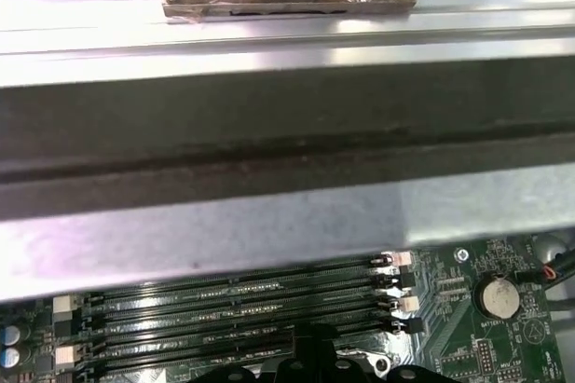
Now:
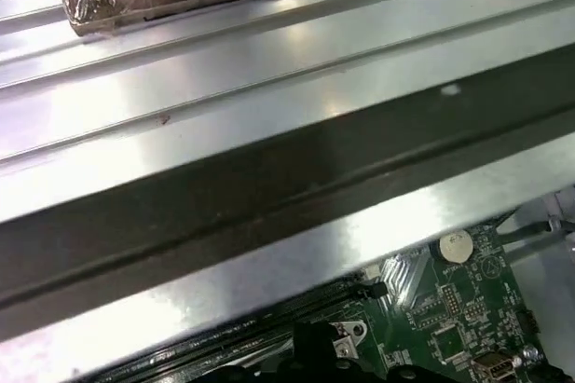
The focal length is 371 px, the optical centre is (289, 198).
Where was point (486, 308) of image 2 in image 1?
[521, 375]
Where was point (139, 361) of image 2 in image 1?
[149, 341]
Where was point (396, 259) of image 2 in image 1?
[435, 299]
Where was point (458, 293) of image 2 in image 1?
[494, 351]
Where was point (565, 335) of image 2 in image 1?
out of view
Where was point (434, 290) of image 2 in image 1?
[469, 341]
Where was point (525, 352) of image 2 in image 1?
out of view
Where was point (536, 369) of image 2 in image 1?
out of view
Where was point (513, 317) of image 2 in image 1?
out of view
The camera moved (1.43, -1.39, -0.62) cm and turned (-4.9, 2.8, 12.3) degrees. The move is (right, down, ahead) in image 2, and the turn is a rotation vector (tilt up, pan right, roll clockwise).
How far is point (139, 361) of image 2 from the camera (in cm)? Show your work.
In image 1: (149, 341)
Lens distortion: small
With the camera's turn undone = (149, 341) rotated by (4.9, -2.8, -12.3) degrees = (163, 336)
Disparity in y = 336 - 361 = -25 px
Pixels from centre = 336 - 198 = 138 px
Depth = (focal length · move down - pixels from centre · move ahead) / disparity = (371 · (-1.39) - 138 · (-0.62)) / (-25) = (-515.69 - (-85.56)) / (-25) = -430.13 / (-25) = 17.2 cm
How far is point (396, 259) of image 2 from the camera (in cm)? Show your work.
In image 1: (435, 299)
Lens distortion: small
With the camera's turn undone = (435, 299) rotated by (4.9, -2.8, -12.3) degrees = (427, 234)
Disparity in x = 427 - 396 = 31 px
Pixels from centre = 427 - 289 = 138 px
Depth = (focal length · move right - pixels from centre · move ahead) / disparity = (371 · 1.43 - 138 · (-0.62)) / 31 = (530.53 - (-85.56)) / 31 = 616.09 / 31 = 19.9 cm
